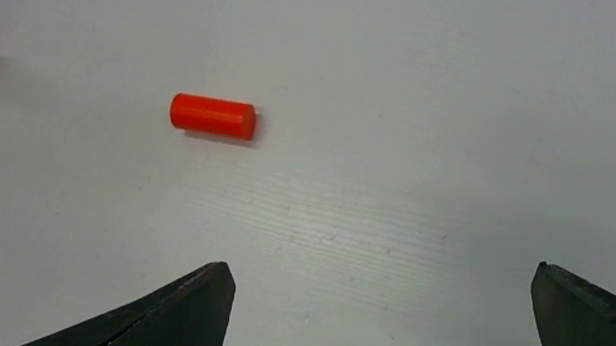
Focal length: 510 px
the red cylinder measured width = 2 cm
the red cylinder distance from lens = 32 cm
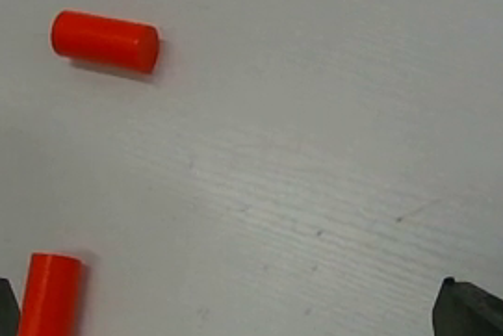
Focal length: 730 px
the red cylinder at x=84, y=38 distance from lens = 36 cm
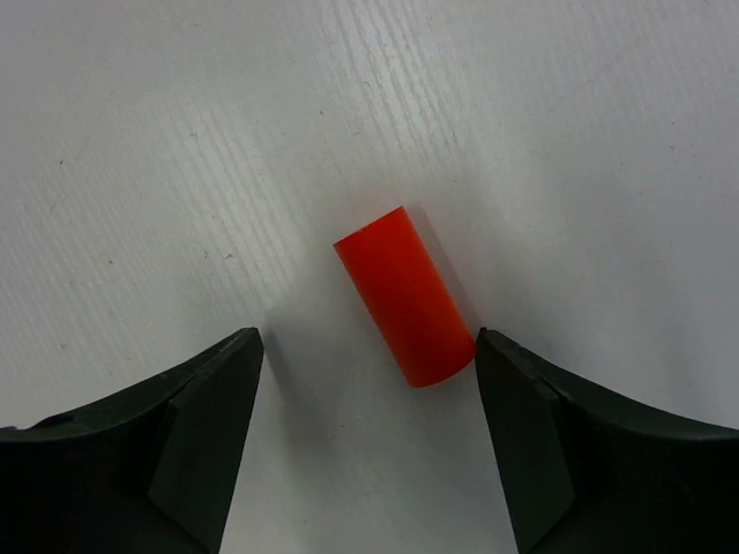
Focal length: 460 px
the red cylinder distance from lens = 13 cm
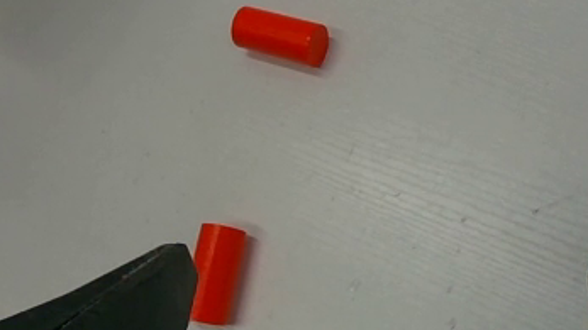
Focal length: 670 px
the red cylinder at x=266, y=33 distance from lens = 36 cm
